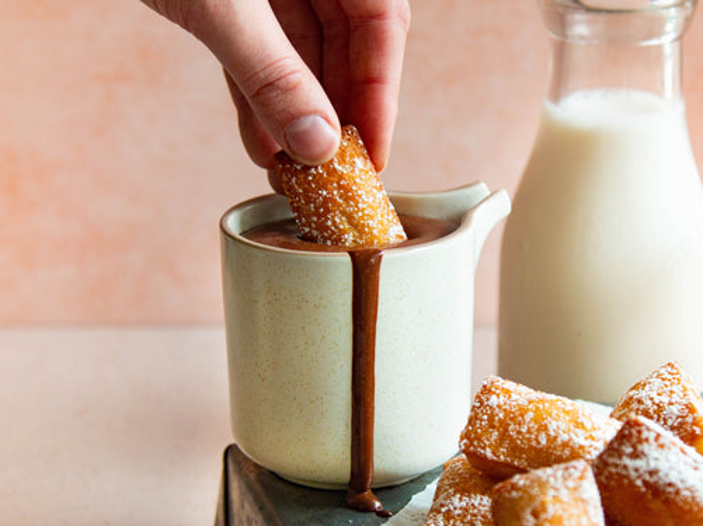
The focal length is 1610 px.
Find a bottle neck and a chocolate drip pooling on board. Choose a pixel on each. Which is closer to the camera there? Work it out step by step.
Bottle neck: at (615, 68), depth ≈ 56.5 cm
Chocolate drip pooling on board: at (358, 337), depth ≈ 46.6 cm
Compare the depths: 46.6 < 56.5
Closer to the camera: chocolate drip pooling on board
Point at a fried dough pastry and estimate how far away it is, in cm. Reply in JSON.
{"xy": [529, 429], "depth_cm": 43.8}
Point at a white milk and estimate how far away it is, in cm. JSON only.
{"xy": [608, 250], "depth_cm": 57.1}
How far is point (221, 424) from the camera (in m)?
0.684
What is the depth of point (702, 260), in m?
0.573
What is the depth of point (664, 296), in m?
0.573
